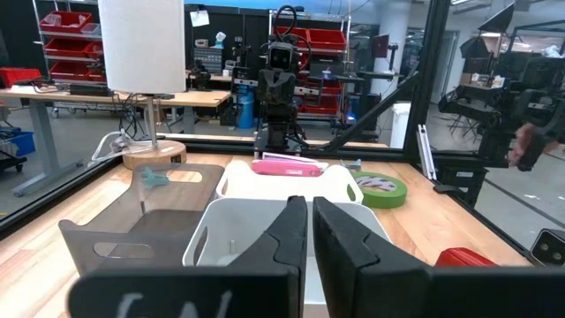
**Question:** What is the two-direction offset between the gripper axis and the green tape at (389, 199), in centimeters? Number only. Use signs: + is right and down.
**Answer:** 17.8, 18.4

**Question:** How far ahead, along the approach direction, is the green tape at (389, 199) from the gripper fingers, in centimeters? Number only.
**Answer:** 36.7

